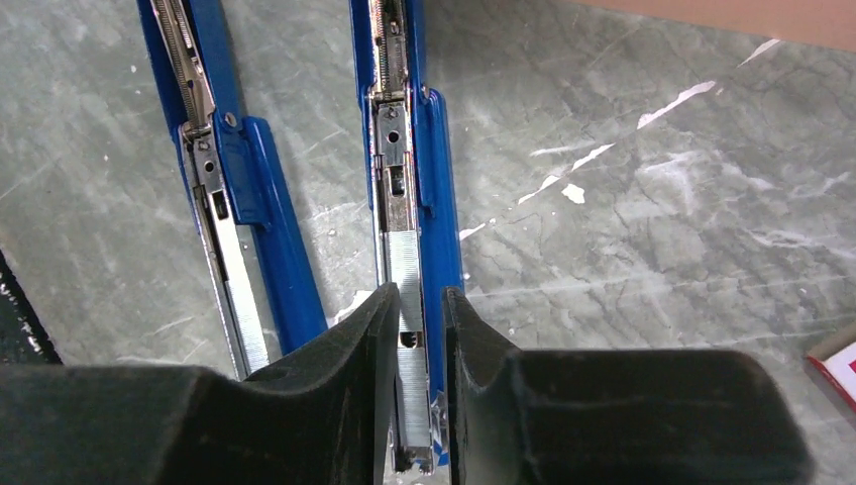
how much distance between gripper fingers and the white-and-red box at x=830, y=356
(in centimeters) No need to be exact.
14 centimetres

